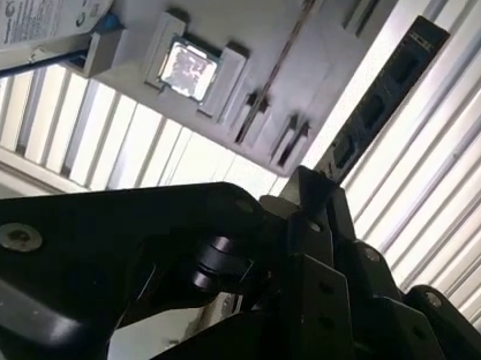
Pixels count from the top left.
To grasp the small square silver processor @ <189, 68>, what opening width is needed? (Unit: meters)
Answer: About 0.04 m across.
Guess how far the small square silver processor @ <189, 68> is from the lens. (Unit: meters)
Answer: It's roughly 0.32 m from the lens.
